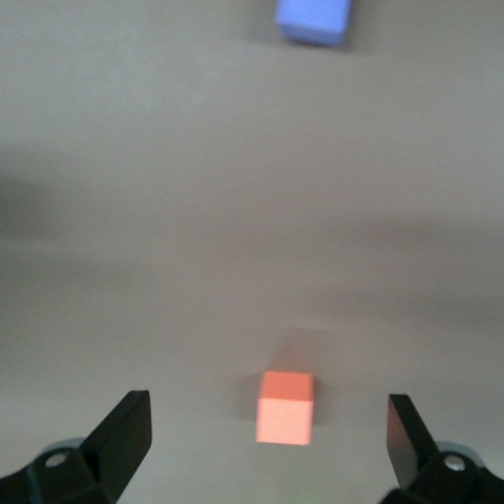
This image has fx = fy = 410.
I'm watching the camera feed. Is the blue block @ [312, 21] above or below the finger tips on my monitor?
Above.
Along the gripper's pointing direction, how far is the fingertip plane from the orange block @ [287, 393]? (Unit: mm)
317mm.
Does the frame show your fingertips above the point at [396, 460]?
Yep.
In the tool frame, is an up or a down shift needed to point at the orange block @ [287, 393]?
Down.
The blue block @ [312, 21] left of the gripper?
Nope.
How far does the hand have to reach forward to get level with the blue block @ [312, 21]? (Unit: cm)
22.4cm.
